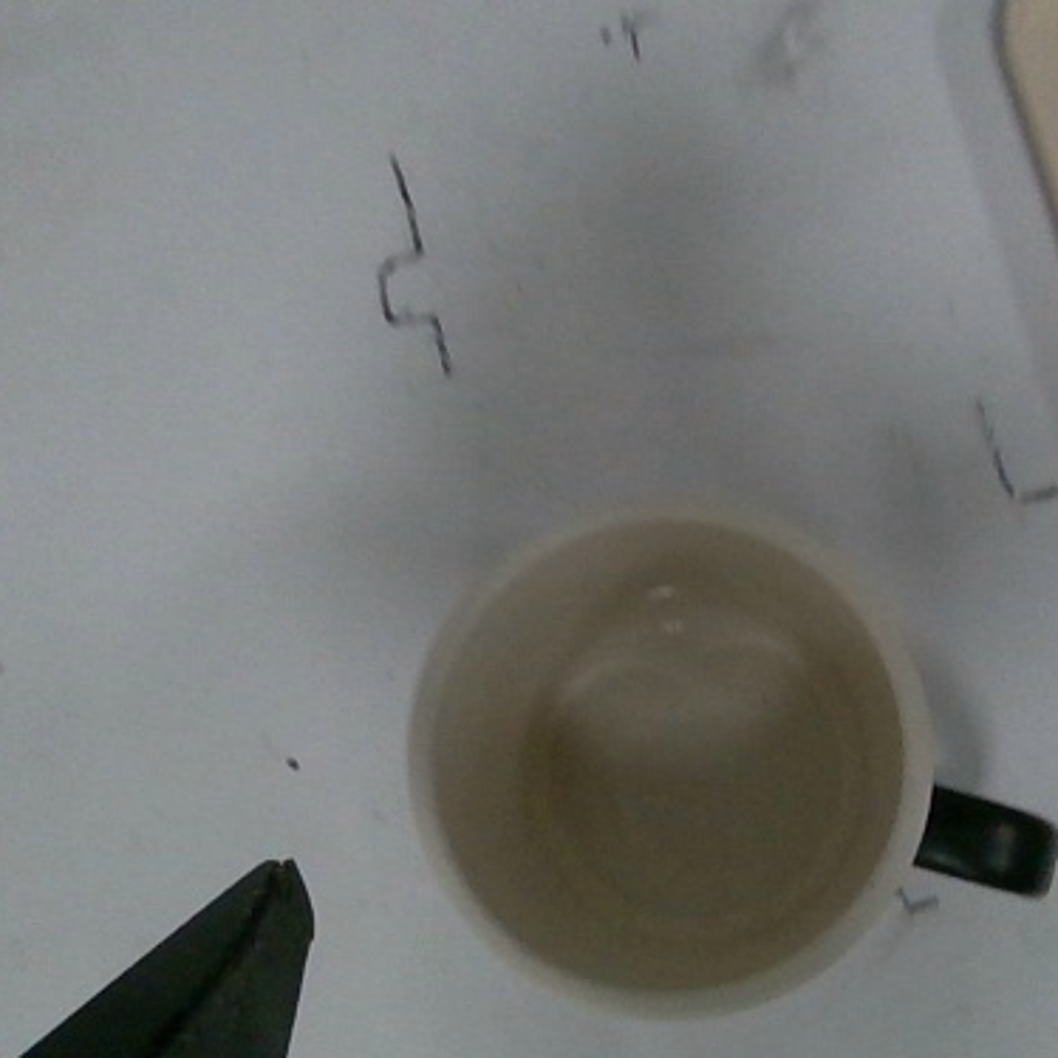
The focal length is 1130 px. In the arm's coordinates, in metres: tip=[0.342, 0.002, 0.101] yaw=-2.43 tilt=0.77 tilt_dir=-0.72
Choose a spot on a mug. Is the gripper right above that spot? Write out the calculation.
Mug: pixel (677, 793)
Spot straight below the gripper: (761, 895)
Error right in the image ≈ -0.021 m
Error up in the image ≈ 0.023 m
Image right, in the arm's axes = (cos(yaw), sin(yaw)) = (cos(-2.43), sin(-2.43)) = (-0.757, -0.653)
Image up, in the arm's axes = (-sin(yaw), cos(yaw)) = (0.653, -0.757)
Move = error right · image right + error up · image up = -0.021 · (-0.757, -0.653) + 0.023 · (0.653, -0.757) = (0.031, -0.004) m
Target = tip + move = (0.342, 0.002) + (0.031, -0.004) = (0.373, -0.002) m
Length of the move = √(0.031² + (-0.004)²) = 0.031 m
Lined up (within 0.02 m)? 0.031 ≥ 0.02, so no
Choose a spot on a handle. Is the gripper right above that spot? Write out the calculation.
Handle: pixel (977, 841)
Spot straight below the gripper: (761, 895)
Error right in the image ≈ 0.041 m
Error up in the image ≈ 0.009 m
Image right, in the arm's axes = (cos(yaw), sin(yaw)) = (cos(-2.43), sin(-2.43)) = (-0.757, -0.653)
Image up, in the arm's axes = (-sin(yaw), cos(yaw)) = (0.653, -0.757)
Move = error right · image right + error up · image up = 0.041 · (-0.757, -0.653) + 0.009 · (0.653, -0.757) = (-0.025, -0.034) m
Target = tip + move = (0.342, 0.002) + (-0.025, -0.034) = (0.317, -0.032) m
Length of the move = √((-0.025)² + (-0.034)²) = 0.042 m
Lined up (within 0.02 m)? 0.042 ≥ 0.02, so no
